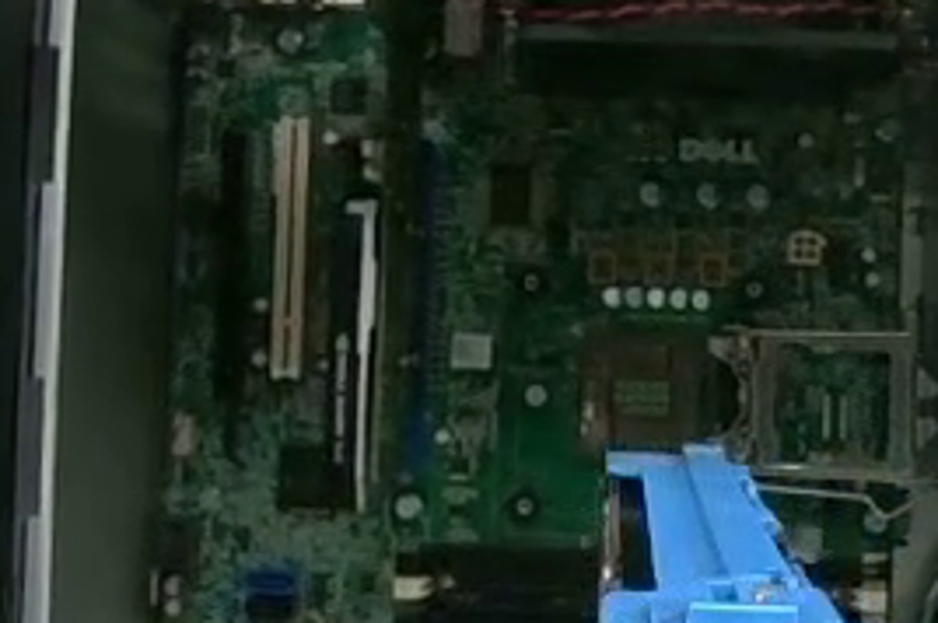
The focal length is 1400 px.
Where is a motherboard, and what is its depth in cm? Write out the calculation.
Location: (477, 267)
Opposite edges: (176, 353), (920, 390)
Apparent size = √((920 − 176)² + (390 − 353)²) = 745 px
Real size ≈ 24.5 cm
Distance = focal length × real size ÷ apparent size = 1400 × 24.5 ÷ 745 = 46.0 cm
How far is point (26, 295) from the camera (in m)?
0.312
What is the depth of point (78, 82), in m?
0.329
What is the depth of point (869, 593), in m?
0.451
